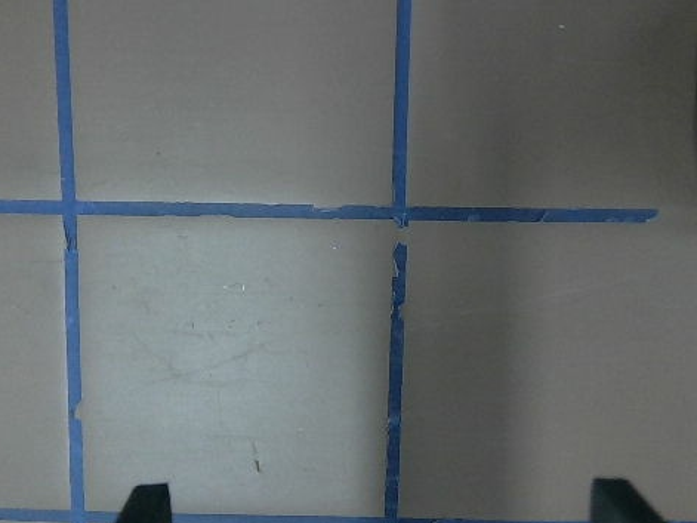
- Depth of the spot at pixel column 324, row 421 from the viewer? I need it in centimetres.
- Seen from the camera, the spot at pixel column 324, row 421 lies at a depth of 51.9 cm.
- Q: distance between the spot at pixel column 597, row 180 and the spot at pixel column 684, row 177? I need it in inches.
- Measured in 3D, the distance from the spot at pixel column 597, row 180 to the spot at pixel column 684, row 177 is 2.4 in.
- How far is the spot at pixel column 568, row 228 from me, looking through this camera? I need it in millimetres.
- In this image, the depth of the spot at pixel column 568, row 228 is roughly 499 mm.
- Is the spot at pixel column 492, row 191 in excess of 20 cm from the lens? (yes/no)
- Yes.
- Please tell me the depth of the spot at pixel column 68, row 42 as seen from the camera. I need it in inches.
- Measured from the camera, the spot at pixel column 68, row 42 is 18.5 in away.
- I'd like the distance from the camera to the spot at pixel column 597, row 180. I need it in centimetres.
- The range from the camera to the spot at pixel column 597, row 180 is 49.4 cm.
